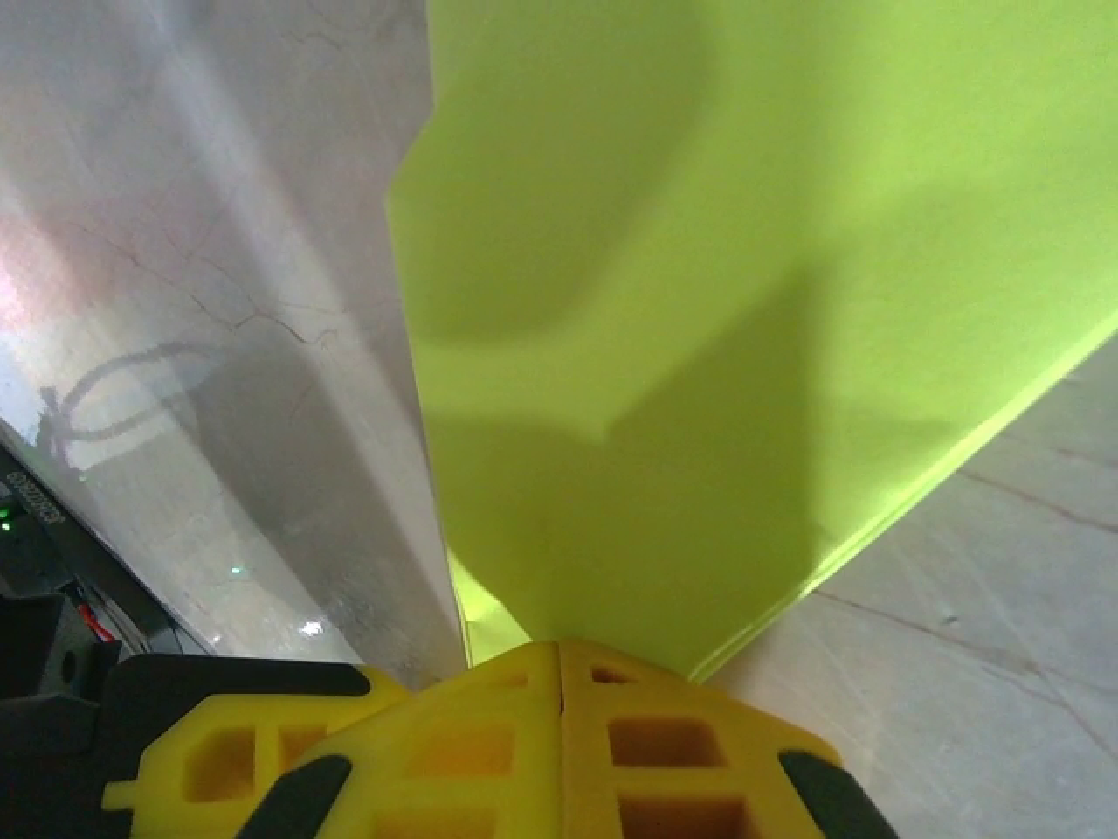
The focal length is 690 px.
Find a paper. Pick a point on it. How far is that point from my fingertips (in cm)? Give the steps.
Where the fingertips would meet: pixel (562, 680), depth ≈ 9.3 cm
Paper: pixel (743, 261), depth ≈ 5.1 cm
Ahead = object depth - fingertip depth = 5.1 - 9.3 = -4.2 cm
Right of the fingertips ≈ 1.3 cm
Down from the fingertips ≈ -4.7 cm
Distance = √(ahead² + right² + down²) = √((-4.2)² + 1.3² + (-4.7)²) = 6.4 cm
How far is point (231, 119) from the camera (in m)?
0.088
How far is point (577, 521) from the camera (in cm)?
7.6
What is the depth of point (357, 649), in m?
0.145
